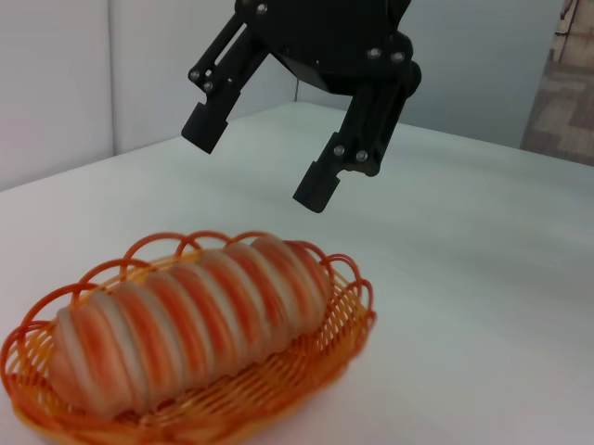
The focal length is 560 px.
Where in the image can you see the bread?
[187, 316]

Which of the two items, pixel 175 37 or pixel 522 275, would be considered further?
pixel 175 37

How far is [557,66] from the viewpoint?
3.701 meters

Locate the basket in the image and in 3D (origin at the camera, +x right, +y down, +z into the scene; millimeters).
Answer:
[357, 311], at (36, 47, 307)

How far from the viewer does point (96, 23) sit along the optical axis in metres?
0.516

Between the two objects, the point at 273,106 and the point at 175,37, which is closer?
the point at 175,37

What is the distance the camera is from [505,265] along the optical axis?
445 mm

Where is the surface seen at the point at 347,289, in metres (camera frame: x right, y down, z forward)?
(0.032, 0.037, 0.320)

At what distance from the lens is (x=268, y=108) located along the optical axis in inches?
32.63

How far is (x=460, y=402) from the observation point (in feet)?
0.967

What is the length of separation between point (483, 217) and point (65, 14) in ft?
1.351

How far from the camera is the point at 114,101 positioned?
1.847 ft

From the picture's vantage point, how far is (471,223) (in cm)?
51.4

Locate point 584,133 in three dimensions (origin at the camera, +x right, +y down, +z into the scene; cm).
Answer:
(144.7, -45.6, 281.8)

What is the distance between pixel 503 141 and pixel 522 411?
1.957 feet

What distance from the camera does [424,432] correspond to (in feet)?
0.896

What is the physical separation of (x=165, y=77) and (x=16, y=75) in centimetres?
18.3

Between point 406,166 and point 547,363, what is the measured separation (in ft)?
1.138

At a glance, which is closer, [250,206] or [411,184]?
[250,206]
